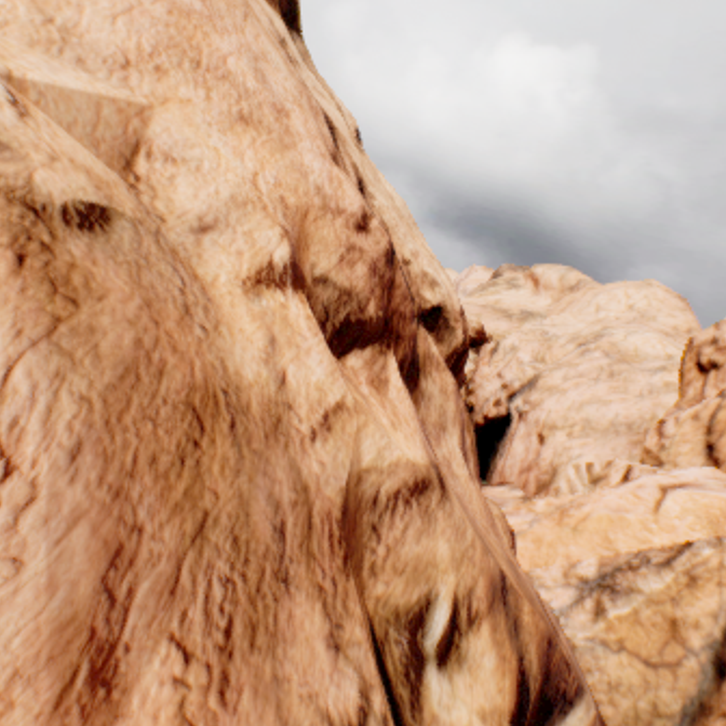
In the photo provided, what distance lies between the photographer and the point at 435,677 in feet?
16.7

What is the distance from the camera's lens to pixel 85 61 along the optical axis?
156 inches

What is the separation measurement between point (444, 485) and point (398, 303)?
1932 mm

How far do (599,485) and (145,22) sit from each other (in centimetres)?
2743

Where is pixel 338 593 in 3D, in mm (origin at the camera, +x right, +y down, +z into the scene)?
(-124, 1176, 3987)

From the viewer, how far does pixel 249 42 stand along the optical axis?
582 cm

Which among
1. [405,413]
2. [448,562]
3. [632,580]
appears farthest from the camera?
[632,580]

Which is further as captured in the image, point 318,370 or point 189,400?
point 318,370

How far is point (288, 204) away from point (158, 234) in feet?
4.65

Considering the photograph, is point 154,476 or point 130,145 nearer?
point 154,476

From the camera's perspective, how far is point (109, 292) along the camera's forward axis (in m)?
2.94

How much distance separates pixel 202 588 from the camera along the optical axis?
309 cm

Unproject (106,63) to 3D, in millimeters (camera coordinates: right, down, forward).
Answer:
(-1604, -1876, 4109)

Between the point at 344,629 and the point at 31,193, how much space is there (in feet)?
8.73

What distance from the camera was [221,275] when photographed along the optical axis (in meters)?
4.22

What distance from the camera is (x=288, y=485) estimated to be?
3852mm

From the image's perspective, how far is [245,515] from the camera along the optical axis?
3.46 metres

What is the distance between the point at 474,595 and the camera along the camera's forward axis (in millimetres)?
5570

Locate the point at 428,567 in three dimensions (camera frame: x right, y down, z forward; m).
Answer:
(0.47, 1.38, 5.22)

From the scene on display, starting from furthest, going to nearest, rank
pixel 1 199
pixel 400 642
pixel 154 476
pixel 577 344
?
pixel 577 344
pixel 400 642
pixel 154 476
pixel 1 199

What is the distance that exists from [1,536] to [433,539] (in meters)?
3.44

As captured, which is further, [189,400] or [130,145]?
[130,145]

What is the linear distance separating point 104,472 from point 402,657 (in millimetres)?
2853
